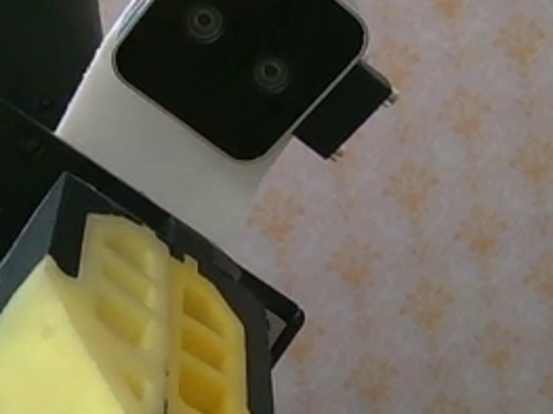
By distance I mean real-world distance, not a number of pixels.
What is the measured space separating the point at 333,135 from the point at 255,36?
35 millimetres

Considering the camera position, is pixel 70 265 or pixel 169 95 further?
pixel 169 95

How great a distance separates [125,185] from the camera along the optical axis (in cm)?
17.7

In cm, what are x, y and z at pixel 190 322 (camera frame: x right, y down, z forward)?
(-1.6, 2.1, 14.8)

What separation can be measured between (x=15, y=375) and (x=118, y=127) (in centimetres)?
7.5

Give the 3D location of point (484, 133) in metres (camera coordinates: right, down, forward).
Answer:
(0.208, -0.074, 0.873)

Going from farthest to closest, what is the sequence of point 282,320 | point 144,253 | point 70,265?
point 282,320 → point 144,253 → point 70,265

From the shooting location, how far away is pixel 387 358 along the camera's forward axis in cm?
86.2

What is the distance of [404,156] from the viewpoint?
0.85 metres

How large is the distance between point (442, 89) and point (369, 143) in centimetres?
9.5

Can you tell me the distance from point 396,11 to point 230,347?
72.6cm

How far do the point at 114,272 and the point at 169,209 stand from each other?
5.2cm

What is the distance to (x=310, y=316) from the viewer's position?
831mm

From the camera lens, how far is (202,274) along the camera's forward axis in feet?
0.54

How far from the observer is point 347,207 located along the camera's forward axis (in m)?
0.83

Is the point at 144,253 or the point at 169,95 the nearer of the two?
the point at 144,253

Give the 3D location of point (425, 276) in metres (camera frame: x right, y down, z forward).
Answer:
(0.150, 0.071, 0.867)

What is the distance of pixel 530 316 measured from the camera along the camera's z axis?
0.91 m

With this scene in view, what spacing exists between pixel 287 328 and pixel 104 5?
23.59 inches

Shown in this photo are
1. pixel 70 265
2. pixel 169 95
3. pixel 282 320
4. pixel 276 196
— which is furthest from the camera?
pixel 276 196

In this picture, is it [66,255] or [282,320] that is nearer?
[66,255]

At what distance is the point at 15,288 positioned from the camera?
0.423 ft

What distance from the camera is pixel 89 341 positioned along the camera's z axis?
0.12m
